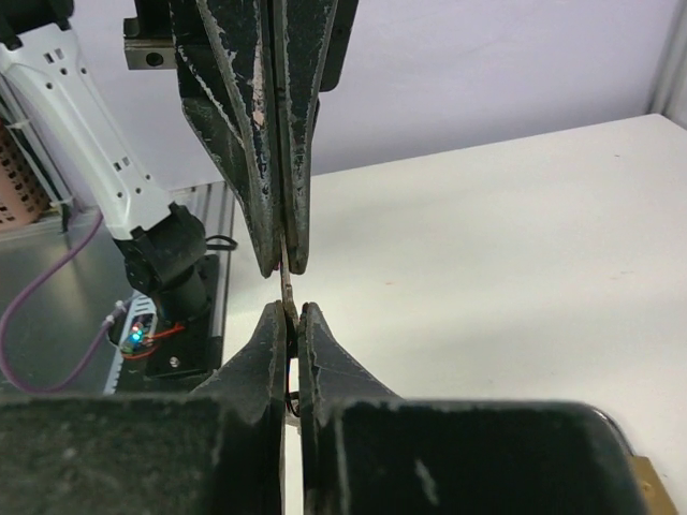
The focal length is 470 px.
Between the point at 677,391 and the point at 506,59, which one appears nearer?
the point at 677,391

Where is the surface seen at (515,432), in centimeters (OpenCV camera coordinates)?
(1.2, 1.2, 3.4)

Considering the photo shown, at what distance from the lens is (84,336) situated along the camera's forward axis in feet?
1.810

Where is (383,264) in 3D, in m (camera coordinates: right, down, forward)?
(0.049, 0.009, 0.596)

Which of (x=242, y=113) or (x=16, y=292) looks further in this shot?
(x=16, y=292)

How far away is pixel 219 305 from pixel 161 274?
12.0cm

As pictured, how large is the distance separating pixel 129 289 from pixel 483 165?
55.8cm

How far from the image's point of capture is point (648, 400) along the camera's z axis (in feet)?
1.400

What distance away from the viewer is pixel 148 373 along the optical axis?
49.2 centimetres

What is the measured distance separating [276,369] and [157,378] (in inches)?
17.92

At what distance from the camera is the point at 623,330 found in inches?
19.03

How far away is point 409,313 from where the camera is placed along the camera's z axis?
52.9 centimetres

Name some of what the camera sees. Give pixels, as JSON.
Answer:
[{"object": "thin key", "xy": [284, 285]}]

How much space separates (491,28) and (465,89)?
0.093 m

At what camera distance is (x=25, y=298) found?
62.0 cm

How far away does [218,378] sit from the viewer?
0.086 m

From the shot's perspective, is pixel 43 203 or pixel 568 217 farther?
pixel 43 203

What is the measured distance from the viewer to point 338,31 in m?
0.161
